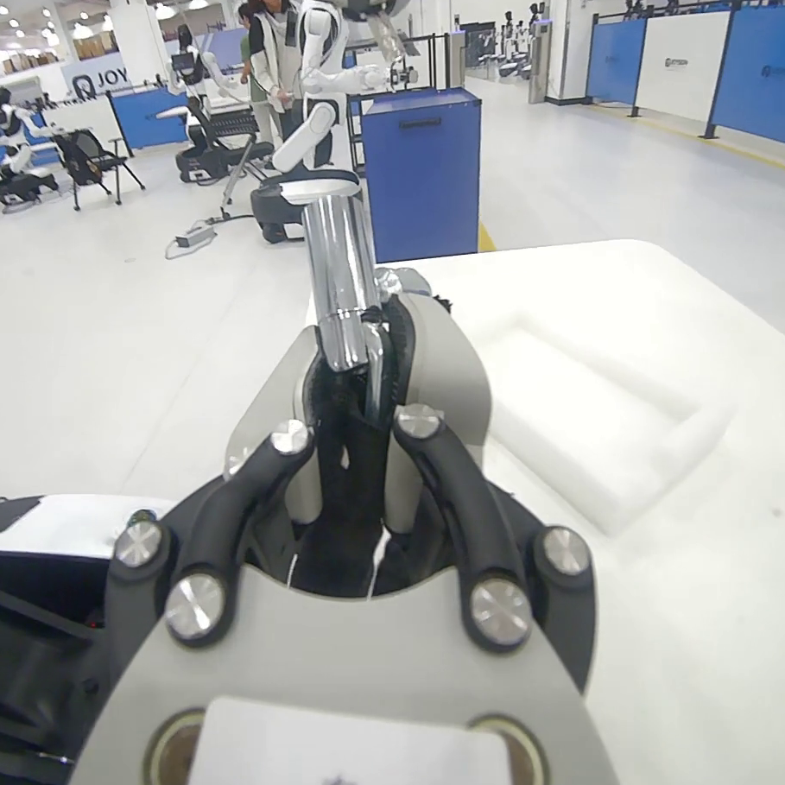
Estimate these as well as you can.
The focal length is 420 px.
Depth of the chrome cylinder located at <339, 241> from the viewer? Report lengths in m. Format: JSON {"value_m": 0.117}
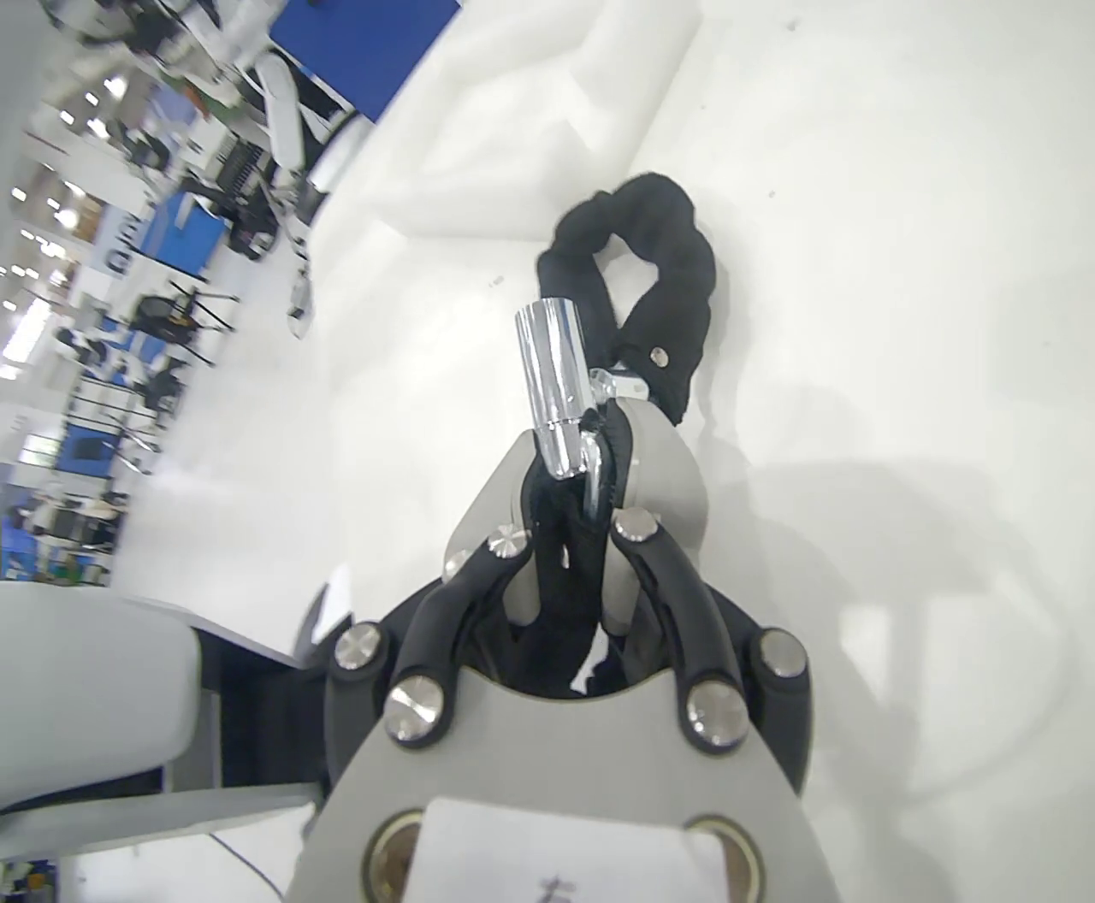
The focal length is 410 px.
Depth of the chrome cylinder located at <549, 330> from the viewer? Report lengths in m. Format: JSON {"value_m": 0.112}
